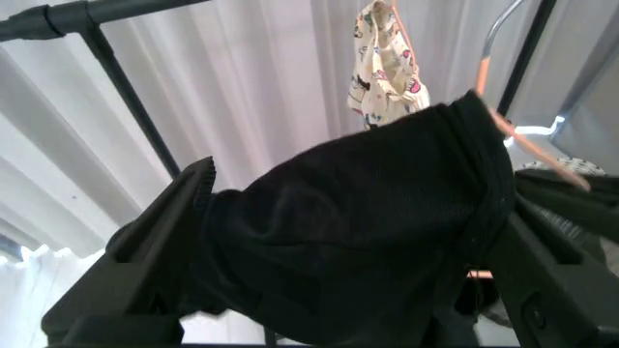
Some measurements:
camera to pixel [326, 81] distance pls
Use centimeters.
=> I'd say 101.5 cm.
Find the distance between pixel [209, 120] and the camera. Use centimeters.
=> Roughly 103.4 cm.
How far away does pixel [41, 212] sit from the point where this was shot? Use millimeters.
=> Around 1107 mm.
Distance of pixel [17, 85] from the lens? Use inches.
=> Pixel [17, 85] sits about 31.8 in away.
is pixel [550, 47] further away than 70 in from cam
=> no
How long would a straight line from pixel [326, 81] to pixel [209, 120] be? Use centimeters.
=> Estimated: 40.3 cm.
